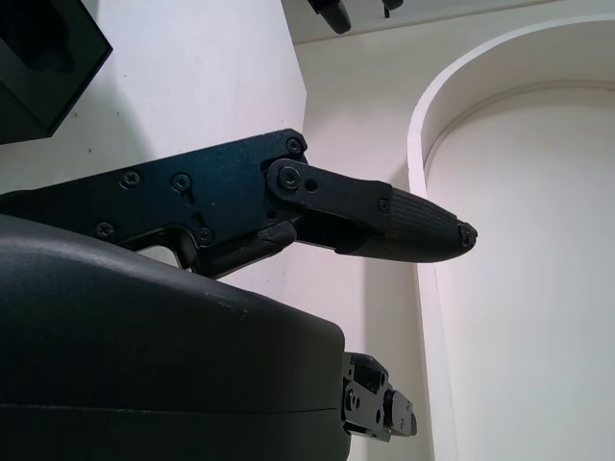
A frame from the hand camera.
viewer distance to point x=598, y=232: 86 centimetres
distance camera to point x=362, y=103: 135 centimetres
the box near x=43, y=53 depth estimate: 20 centimetres
